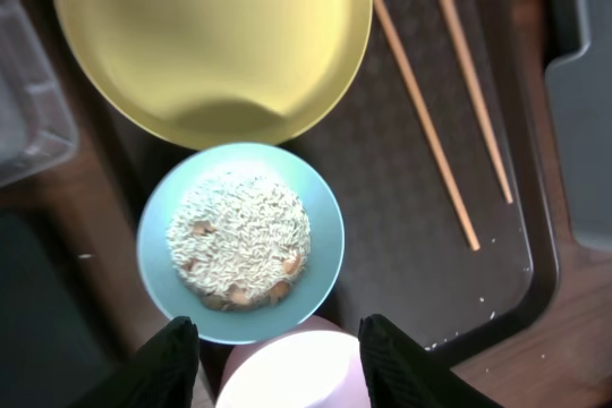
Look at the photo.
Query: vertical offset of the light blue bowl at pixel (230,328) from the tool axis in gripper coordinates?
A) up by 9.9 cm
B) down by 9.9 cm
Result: B
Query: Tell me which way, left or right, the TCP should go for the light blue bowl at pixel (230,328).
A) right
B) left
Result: B
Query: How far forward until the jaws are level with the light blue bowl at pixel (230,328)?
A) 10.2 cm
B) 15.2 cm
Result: A
